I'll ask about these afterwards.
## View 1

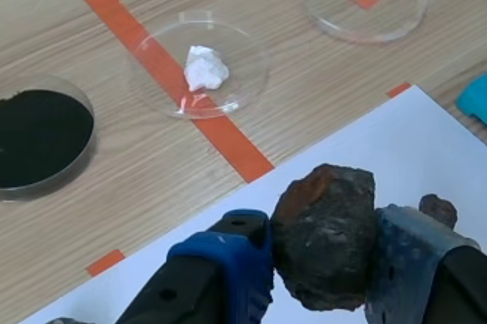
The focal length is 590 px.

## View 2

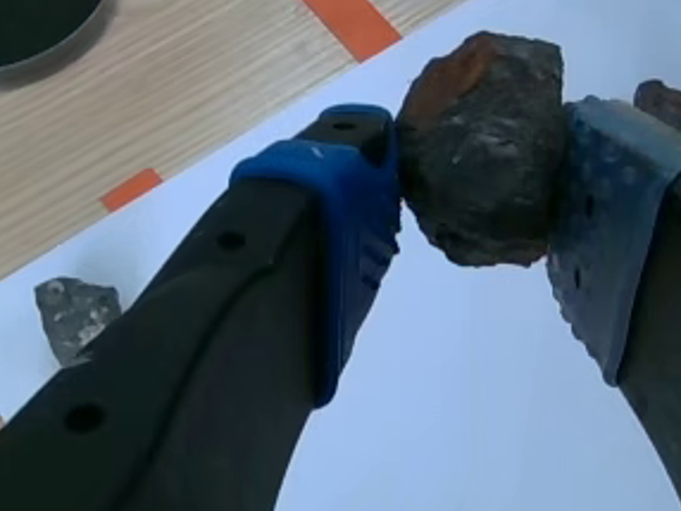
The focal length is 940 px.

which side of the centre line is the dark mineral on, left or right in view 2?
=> right
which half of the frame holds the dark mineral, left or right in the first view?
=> right
